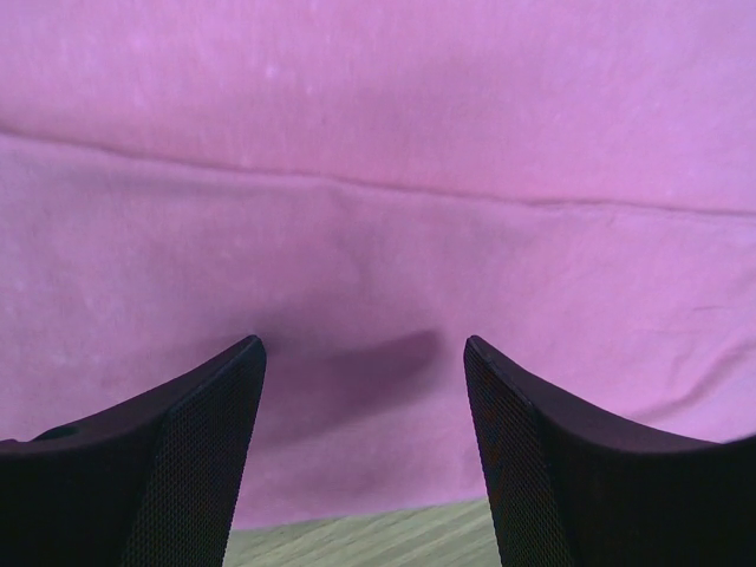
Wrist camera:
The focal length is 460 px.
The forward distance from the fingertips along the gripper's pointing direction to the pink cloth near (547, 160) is 6.1 cm.
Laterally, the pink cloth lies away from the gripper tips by 6.6 cm right.
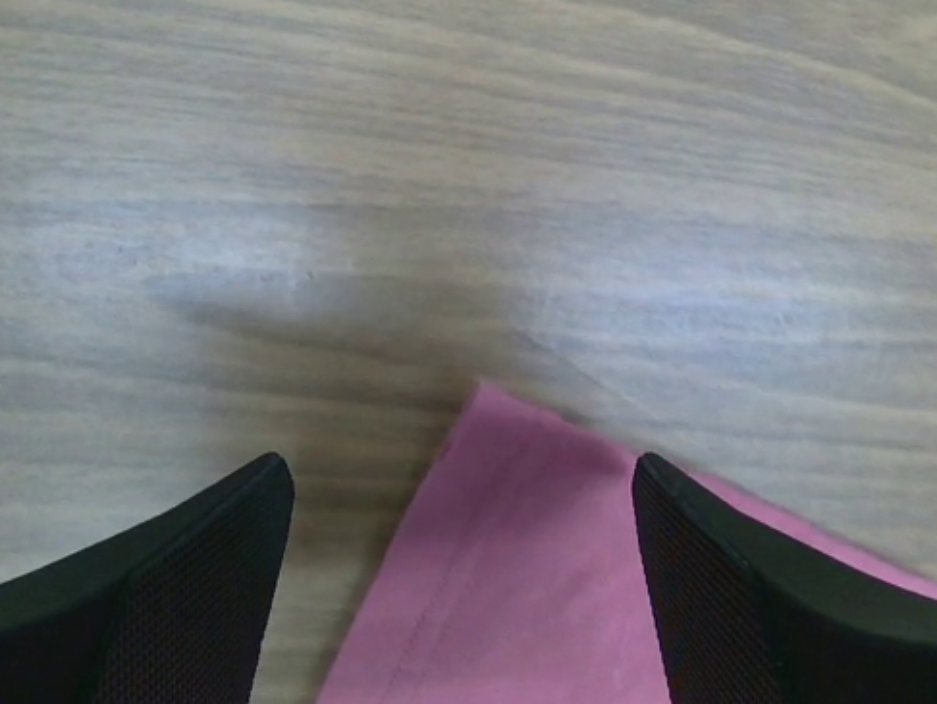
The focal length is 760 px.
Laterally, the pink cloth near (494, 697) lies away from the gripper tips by 0.8 cm right.
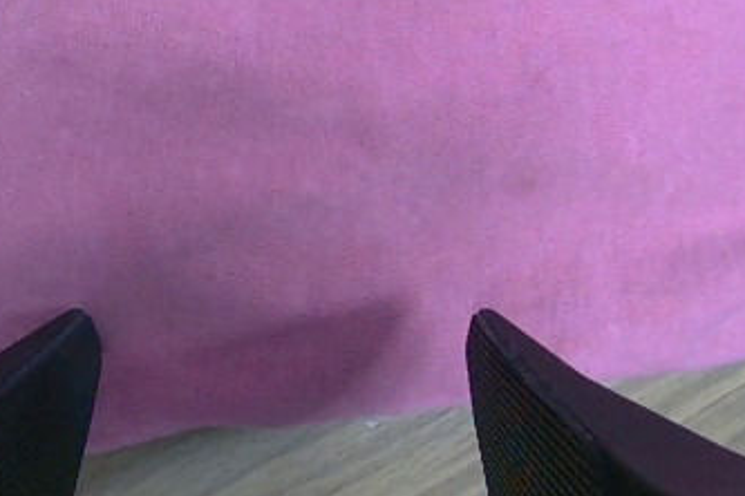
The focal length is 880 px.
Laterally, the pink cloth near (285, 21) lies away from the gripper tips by 0.2 cm right.
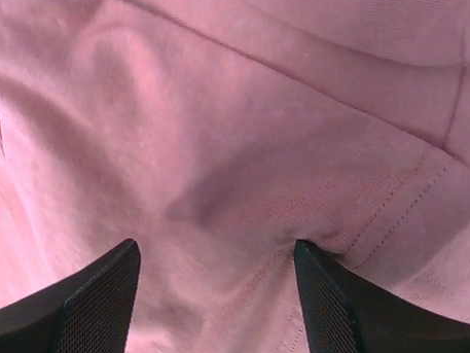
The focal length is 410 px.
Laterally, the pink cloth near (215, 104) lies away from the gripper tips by 0.1 cm right.
